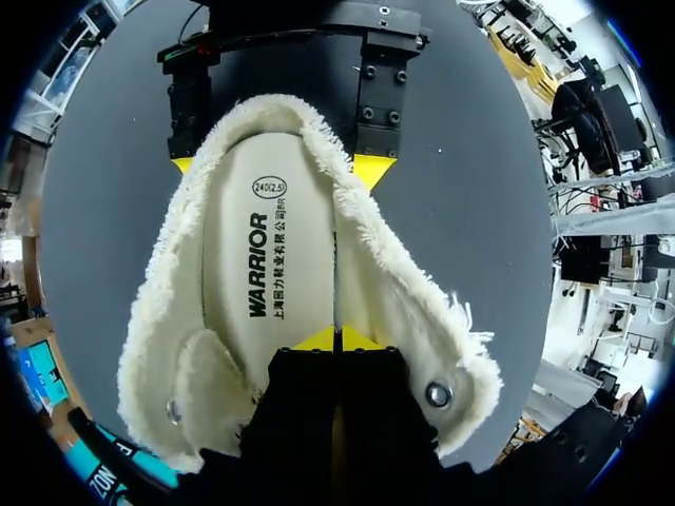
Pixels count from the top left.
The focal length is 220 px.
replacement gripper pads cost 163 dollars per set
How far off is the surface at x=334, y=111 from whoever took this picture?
12.8 centimetres
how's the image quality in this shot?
it's a bright wide fisheye view with dark corners, and the middle is clear enough to read printed text.
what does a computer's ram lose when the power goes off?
the data stored in it
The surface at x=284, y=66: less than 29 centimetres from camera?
Yes
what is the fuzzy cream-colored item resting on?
a dark grey tabletop
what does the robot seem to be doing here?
it seems to be handling a shoe or its lining with its grippers.
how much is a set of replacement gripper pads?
a set costs 163 dollars.
